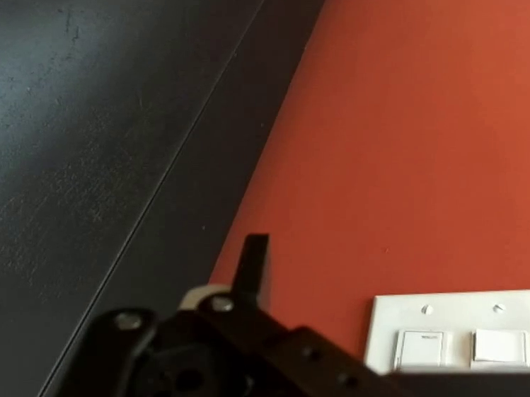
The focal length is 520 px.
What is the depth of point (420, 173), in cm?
42.1
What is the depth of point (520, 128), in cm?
40.2
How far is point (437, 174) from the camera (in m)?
0.41
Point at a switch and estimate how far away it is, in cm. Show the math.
Pixel: (420, 346)
Endpoints: (397, 349), (443, 349)
Size in pixels = 443 − 397 = 46 px
Physical size ≈ 2.9 cm
Distance = focal length × physical size ÷ size in pixels = 520 × 2.9 ÷ 46 = 32.8 cm
